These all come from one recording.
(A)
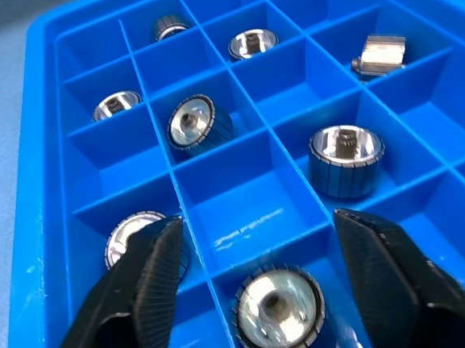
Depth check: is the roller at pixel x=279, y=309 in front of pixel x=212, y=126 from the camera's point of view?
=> Yes.
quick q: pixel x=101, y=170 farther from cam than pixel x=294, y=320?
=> Yes.
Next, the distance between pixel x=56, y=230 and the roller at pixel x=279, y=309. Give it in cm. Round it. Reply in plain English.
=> Around 10 cm.
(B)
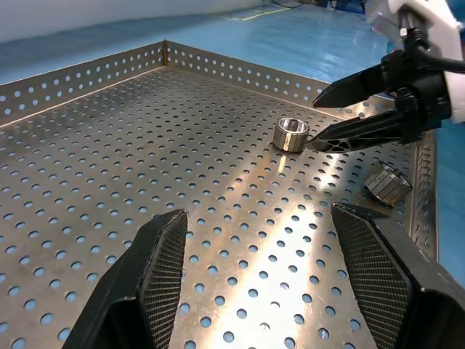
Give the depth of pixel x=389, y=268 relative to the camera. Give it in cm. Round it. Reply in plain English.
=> Maybe 7 cm.
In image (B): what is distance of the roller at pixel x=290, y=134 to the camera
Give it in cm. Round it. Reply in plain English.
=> It's roughly 28 cm from the lens.
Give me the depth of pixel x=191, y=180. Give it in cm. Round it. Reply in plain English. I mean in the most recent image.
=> About 25 cm.
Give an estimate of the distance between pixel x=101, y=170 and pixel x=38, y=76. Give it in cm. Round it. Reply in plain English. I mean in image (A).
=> Roughly 7 cm.
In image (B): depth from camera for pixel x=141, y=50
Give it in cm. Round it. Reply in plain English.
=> Somewhere near 42 cm.
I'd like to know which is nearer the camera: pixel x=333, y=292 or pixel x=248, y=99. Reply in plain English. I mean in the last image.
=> Should be pixel x=333, y=292.
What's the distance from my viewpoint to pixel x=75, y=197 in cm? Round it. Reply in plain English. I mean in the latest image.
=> Depth: 22 cm.
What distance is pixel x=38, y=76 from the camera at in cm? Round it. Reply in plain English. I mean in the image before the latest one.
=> Its depth is about 19 cm.
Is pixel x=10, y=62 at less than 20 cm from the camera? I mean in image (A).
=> No.
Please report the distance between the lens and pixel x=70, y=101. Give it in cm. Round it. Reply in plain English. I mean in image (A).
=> Its depth is about 21 cm.
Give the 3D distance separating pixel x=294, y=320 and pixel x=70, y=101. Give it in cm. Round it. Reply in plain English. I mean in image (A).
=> Roughly 19 cm.
